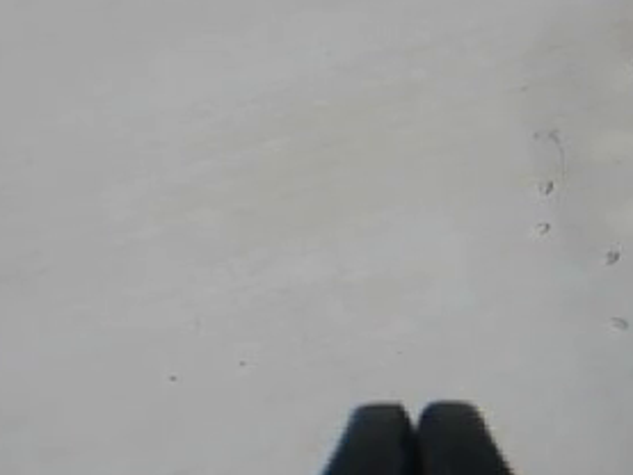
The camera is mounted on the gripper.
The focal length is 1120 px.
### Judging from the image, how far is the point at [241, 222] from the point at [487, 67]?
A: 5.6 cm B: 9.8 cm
B

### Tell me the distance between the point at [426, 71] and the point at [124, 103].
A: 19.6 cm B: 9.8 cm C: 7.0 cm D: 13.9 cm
B

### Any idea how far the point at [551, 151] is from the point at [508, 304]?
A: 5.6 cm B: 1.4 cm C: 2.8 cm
A

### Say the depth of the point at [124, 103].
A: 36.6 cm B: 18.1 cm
A

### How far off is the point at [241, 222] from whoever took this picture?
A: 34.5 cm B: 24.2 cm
A

